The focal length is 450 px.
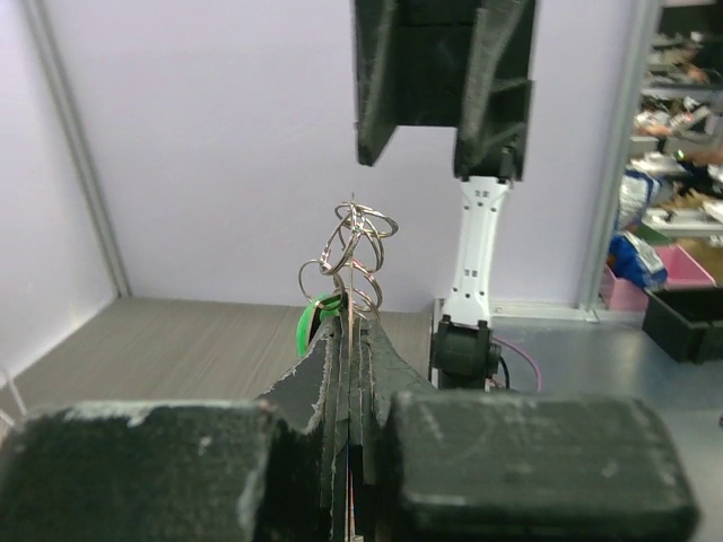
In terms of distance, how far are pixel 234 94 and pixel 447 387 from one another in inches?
24.62

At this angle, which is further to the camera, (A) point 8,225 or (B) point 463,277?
(A) point 8,225

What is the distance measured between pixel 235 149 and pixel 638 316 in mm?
824

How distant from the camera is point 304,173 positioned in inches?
33.22

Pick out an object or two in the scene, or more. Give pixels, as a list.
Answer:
- keyring (348, 248)

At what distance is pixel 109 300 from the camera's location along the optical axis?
991 mm

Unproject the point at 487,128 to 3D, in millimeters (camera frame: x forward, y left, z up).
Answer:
(194, -55, 64)

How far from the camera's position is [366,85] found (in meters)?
0.19

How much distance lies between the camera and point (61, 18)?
0.79 meters

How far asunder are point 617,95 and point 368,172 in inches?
16.79

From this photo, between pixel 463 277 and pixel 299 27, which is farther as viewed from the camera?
pixel 299 27

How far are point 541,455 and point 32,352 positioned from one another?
997 mm

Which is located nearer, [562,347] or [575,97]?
[575,97]

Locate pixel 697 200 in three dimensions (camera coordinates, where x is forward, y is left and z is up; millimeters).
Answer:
(1334, -1020, 222)

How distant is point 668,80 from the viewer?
0.83 meters

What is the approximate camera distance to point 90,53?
2.648 ft

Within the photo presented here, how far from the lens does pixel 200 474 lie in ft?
0.10

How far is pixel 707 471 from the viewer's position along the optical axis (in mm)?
531
